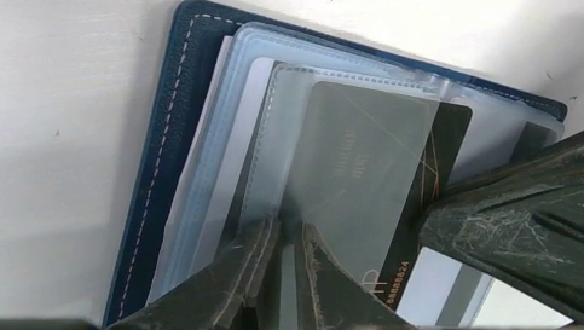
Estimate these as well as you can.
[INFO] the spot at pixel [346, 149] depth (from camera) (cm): 15.6
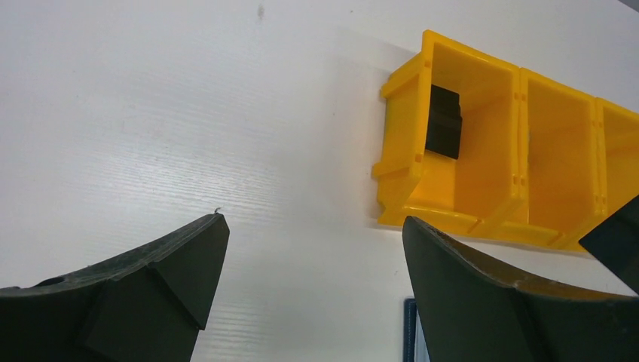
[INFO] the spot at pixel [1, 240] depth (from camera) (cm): 23.5
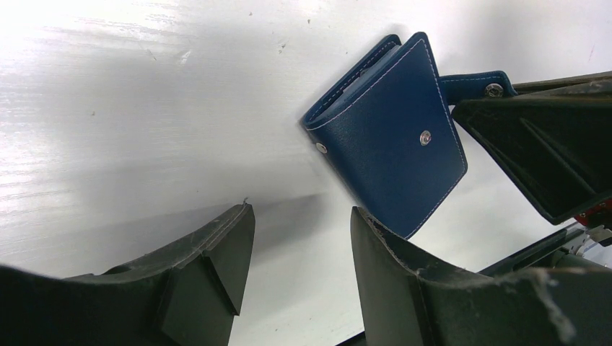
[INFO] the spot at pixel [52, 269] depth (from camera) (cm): 11.6
